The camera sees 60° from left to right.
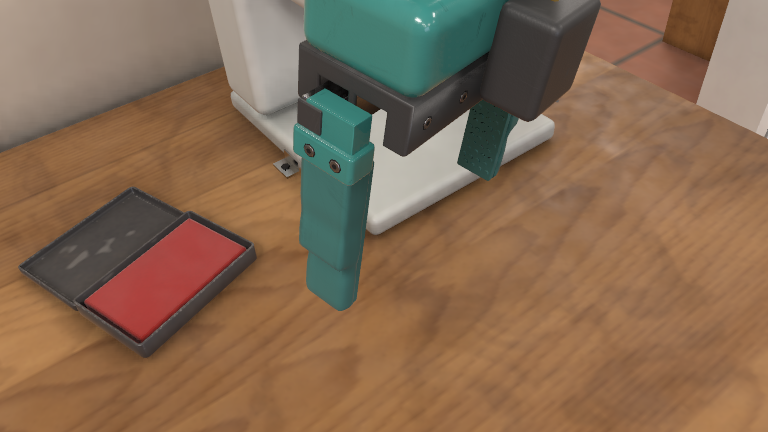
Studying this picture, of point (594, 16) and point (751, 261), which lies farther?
point (751, 261)

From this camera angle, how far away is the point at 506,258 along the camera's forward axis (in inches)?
19.17

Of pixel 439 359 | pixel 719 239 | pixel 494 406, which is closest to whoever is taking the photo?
pixel 494 406

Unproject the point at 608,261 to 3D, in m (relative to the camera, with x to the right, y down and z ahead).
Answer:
(0.163, 0.033, 0.480)

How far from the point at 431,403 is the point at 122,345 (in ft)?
0.696

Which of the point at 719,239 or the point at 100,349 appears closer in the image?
the point at 100,349

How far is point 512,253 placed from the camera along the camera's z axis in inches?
19.30

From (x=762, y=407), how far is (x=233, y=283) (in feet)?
1.153

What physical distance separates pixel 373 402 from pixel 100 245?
0.257 meters

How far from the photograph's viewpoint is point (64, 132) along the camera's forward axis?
0.636m

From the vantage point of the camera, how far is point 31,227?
539 mm

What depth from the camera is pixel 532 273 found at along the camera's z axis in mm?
475

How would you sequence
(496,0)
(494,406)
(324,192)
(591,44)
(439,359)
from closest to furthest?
(496,0) < (324,192) < (494,406) < (439,359) < (591,44)

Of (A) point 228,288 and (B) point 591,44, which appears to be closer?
(A) point 228,288

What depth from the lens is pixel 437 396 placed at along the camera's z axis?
40.6 centimetres

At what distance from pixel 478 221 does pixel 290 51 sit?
0.221 meters

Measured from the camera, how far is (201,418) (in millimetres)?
404

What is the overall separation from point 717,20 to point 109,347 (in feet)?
7.795

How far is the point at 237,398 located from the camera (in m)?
0.412

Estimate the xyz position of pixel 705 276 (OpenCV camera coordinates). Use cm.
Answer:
(22.6, 4.3, 46.5)

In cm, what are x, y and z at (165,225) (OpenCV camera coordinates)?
(-17.4, 0.8, 52.8)

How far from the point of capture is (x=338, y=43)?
7.78 inches

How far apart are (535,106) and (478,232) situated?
29.8 centimetres
